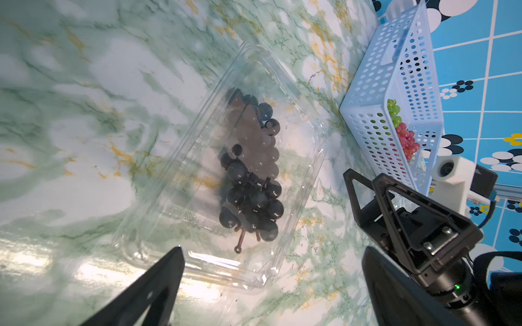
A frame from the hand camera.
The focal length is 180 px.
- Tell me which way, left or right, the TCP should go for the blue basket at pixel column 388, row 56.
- For the blue basket at pixel column 388, row 56, it's right.
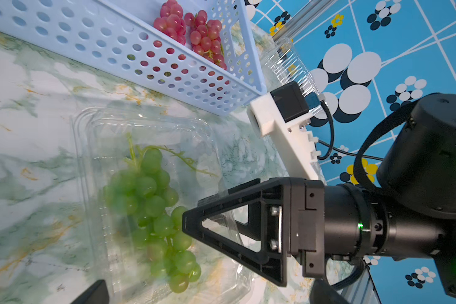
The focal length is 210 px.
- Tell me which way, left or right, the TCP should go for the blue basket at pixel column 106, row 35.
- For the blue basket at pixel column 106, row 35, it's left.
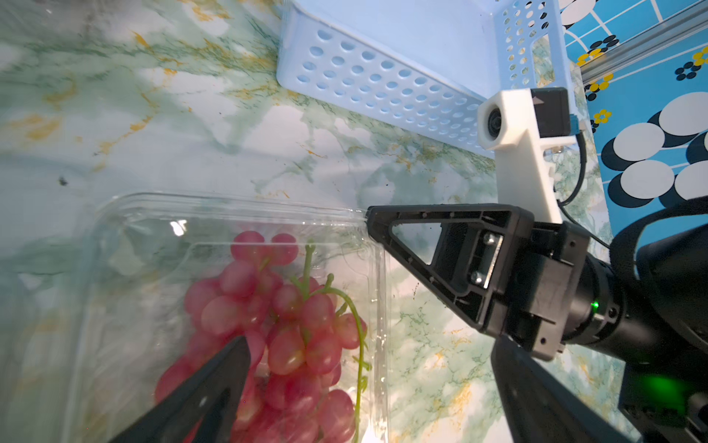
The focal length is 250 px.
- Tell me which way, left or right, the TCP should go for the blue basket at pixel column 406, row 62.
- For the blue basket at pixel column 406, row 62, it's right.
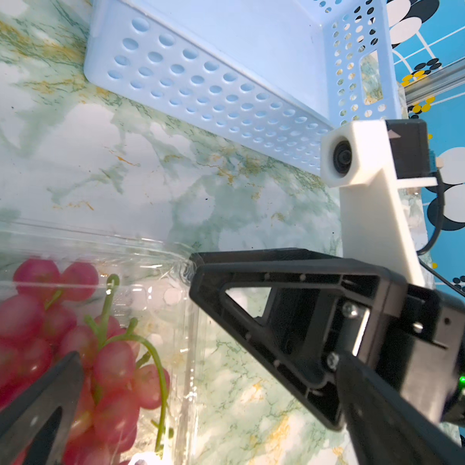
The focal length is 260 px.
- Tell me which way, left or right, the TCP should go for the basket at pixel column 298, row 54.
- For the basket at pixel column 298, row 54, it's right.
